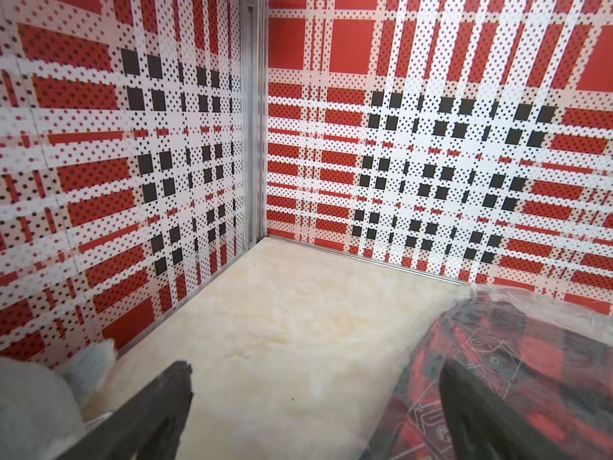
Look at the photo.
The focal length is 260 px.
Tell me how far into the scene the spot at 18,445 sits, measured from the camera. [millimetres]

The spot at 18,445 lies at roughly 138 millimetres from the camera.

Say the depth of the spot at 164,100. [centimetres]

Looking through the camera, the spot at 164,100 is about 32.1 centimetres away.

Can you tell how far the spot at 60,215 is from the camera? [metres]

Relative to the camera, the spot at 60,215 sits at a depth of 0.246 metres.

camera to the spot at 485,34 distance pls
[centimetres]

The distance between the lens and the spot at 485,34 is 35.7 centimetres.

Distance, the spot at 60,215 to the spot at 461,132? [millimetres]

Going straight from the spot at 60,215 to the spot at 461,132 covers 527 millimetres.

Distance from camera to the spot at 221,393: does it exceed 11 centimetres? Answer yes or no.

yes

